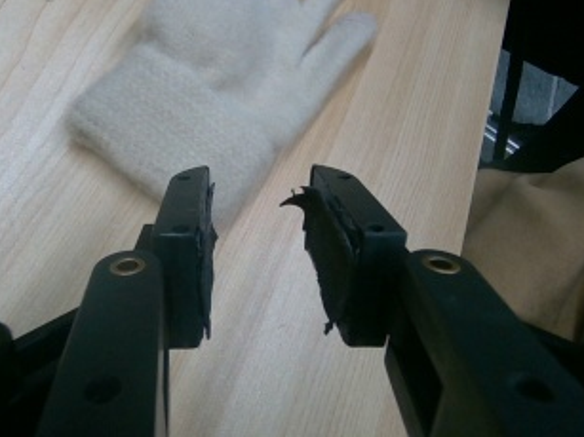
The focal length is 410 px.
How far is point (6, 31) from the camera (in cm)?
17.9
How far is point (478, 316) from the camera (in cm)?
6.2
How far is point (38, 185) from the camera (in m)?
0.160
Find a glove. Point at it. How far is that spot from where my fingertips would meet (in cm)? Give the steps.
Where the fingertips would meet: at (269, 216), depth ≈ 11.2 cm
Glove: at (214, 92), depth ≈ 17.8 cm
Ahead = object depth − fingertip depth = 17.8 − 11.2 = 6.6 cm
Right of the fingertips ≈ -1.8 cm
Down from the fingertips ≈ -5.2 cm
Straight-line distance = √(ahead² + right² + down²) = √(6.6² + (-1.8)² + (-5.2)²) = 8.6 cm
